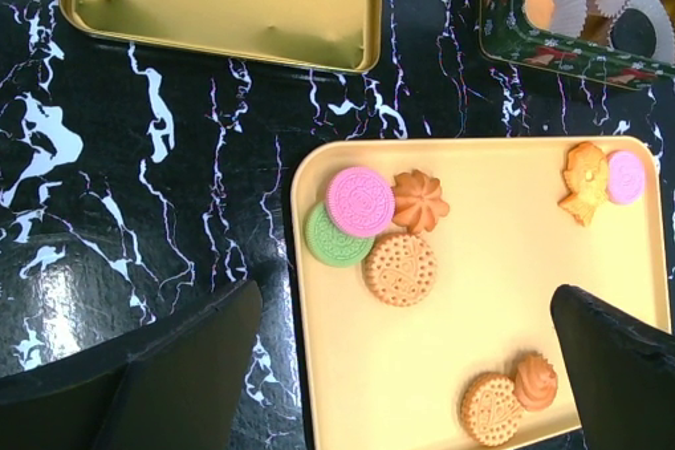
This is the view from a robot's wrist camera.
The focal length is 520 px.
In a selfie-style mirrored version of this photo, is the orange cookie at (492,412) on the right side? No
With pixel x increasing to the right, is the orange cookie's x-coordinate minus the image centre's x negative or positive? Positive
